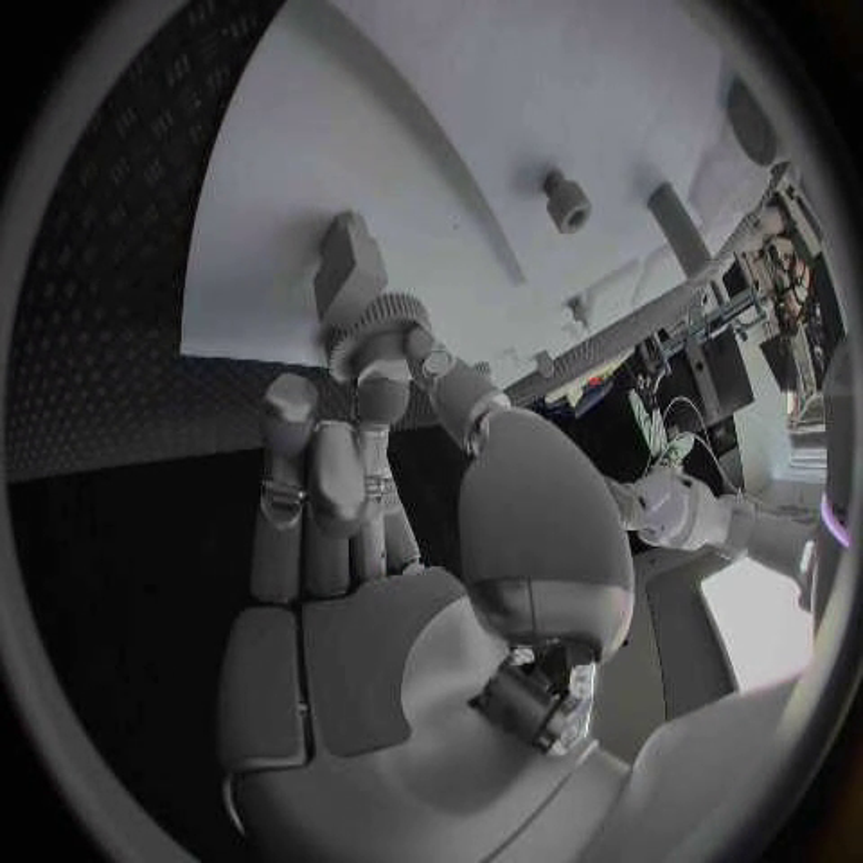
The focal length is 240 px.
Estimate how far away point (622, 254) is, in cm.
12.0
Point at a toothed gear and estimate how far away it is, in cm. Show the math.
Pixel: (387, 313)
Edge pixels: (329, 362), (418, 301)
Span in the image = sqrt((418 - 329)^2 + (362 - 301)^2) = 108 px
Real span ≈ 5.0 cm
Depth = focal length * real span / span in the image = 240 * 5.0 / 108 = 11.1 cm
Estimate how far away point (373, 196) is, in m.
0.06
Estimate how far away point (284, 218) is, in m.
0.06
